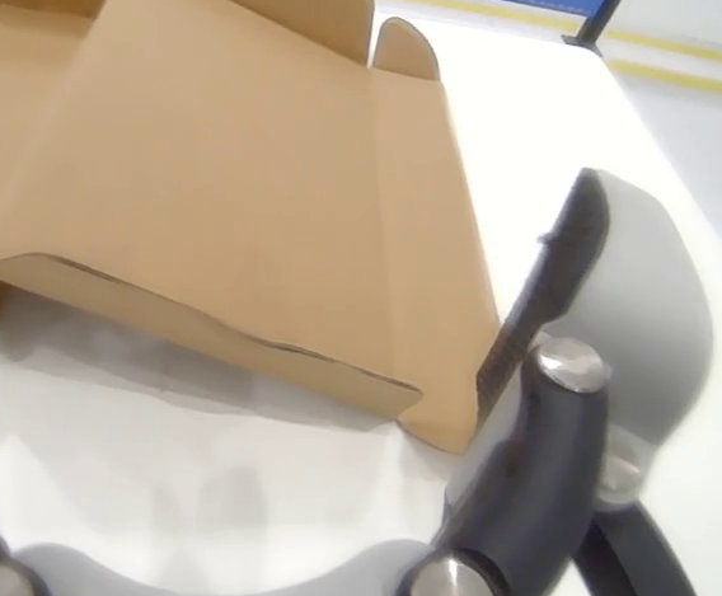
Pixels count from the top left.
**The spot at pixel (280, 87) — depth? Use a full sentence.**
Along the camera's viewing axis, the spot at pixel (280, 87) is 40.6 cm out.

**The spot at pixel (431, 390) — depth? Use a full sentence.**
Along the camera's viewing axis, the spot at pixel (431, 390) is 32.7 cm out.

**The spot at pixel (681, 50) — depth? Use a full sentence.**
Along the camera's viewing axis, the spot at pixel (681, 50) is 283.8 cm out.

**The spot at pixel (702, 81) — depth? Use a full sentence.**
Along the camera's viewing axis, the spot at pixel (702, 81) is 274.0 cm out.

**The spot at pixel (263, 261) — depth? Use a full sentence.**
Along the camera's viewing axis, the spot at pixel (263, 261) is 31.4 cm out.

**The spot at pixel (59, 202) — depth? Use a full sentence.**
Along the camera's viewing axis, the spot at pixel (59, 202) is 25.4 cm out.

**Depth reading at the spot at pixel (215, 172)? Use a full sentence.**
The camera is separated from the spot at pixel (215, 172) by 32.5 cm.

